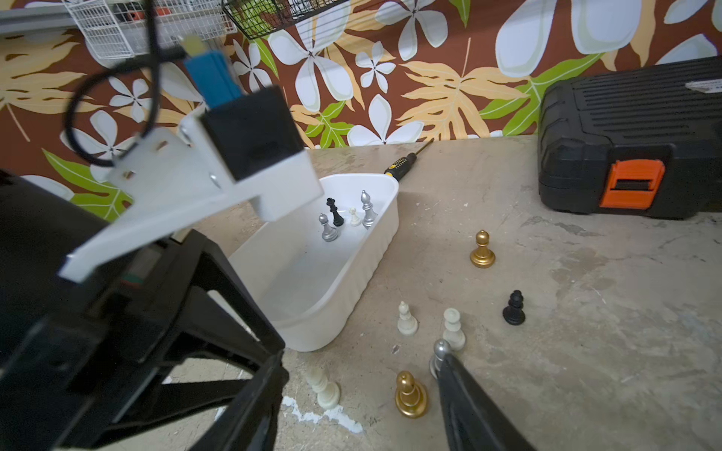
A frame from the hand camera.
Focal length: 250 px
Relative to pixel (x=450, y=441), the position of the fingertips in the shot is higher.
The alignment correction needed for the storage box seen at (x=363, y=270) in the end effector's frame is 0.1 inches to the right and 3.0 inches down.
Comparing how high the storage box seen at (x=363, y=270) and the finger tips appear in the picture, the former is higher.
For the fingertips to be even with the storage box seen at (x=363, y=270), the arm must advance 6.5 inches.
